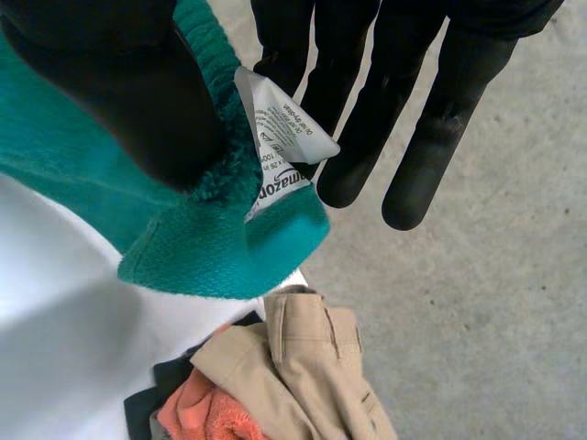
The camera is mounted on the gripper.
Can you tell how far the surface at column 230, row 353 is from the camera?

About 30.2 cm

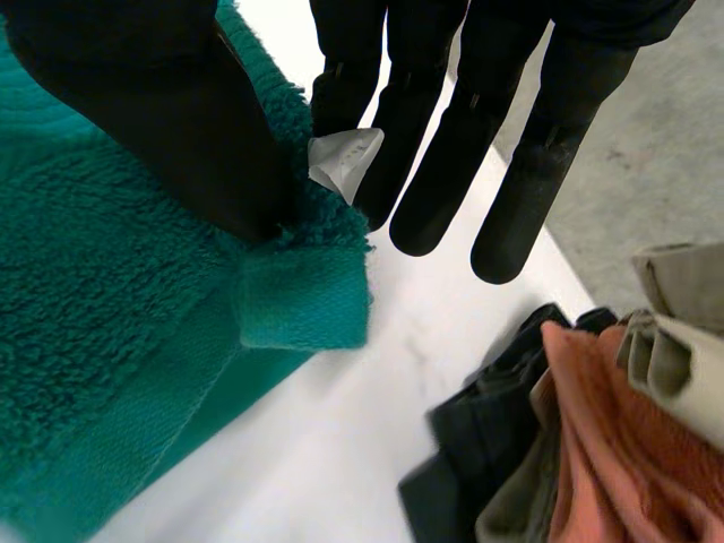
Can you tell how far the surface at column 410, row 472 is from the camera?

About 19.8 cm

